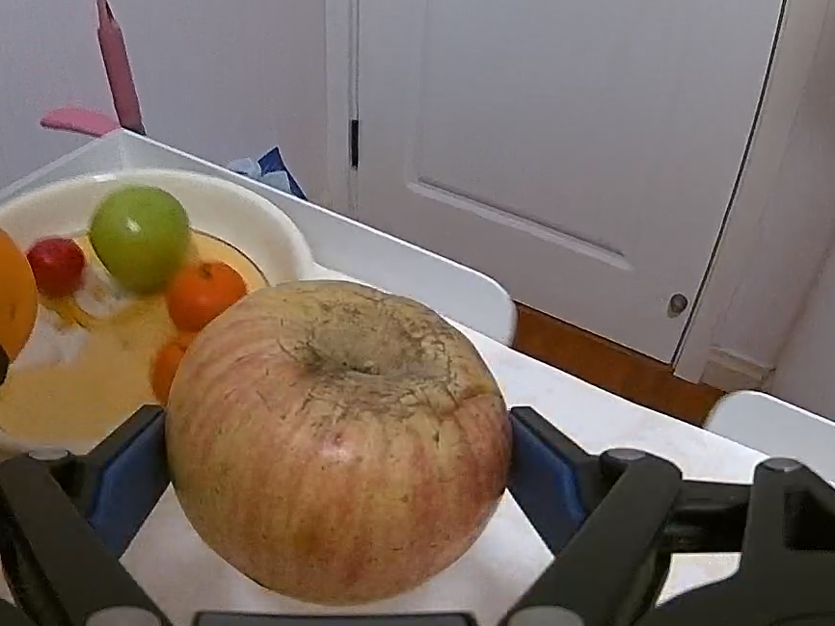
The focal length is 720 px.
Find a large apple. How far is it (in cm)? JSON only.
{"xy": [335, 422], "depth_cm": 10.9}
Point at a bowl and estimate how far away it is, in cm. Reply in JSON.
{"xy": [228, 214], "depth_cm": 39.8}
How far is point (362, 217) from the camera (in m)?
1.623
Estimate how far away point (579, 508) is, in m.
0.100
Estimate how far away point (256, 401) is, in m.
0.113
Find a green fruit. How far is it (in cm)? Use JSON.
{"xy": [137, 226], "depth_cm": 34.5}
